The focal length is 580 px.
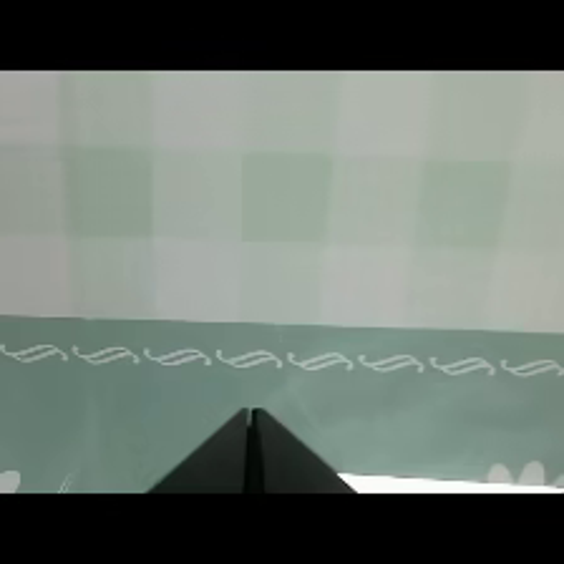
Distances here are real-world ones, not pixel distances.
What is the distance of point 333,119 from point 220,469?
0.180m

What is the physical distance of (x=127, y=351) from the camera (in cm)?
29.7

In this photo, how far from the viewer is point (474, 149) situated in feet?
0.874

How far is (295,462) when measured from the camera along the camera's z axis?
148mm

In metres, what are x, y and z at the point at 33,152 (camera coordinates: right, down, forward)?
(-0.096, -0.074, 0.264)

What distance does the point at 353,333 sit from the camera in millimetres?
295

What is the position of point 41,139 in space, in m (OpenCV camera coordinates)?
(-0.092, -0.079, 0.263)

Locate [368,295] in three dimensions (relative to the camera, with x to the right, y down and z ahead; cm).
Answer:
(6.2, -0.9, 28.8)

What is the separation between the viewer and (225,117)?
0.261 metres

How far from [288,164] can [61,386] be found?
162 mm

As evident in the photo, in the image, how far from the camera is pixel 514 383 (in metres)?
0.305

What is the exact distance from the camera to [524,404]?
1.014 ft

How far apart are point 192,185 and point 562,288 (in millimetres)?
190

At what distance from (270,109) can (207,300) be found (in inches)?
3.75

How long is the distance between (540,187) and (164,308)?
0.189 metres

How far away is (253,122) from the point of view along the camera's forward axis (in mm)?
262

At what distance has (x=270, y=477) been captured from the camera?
149 millimetres

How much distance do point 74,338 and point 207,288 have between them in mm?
73
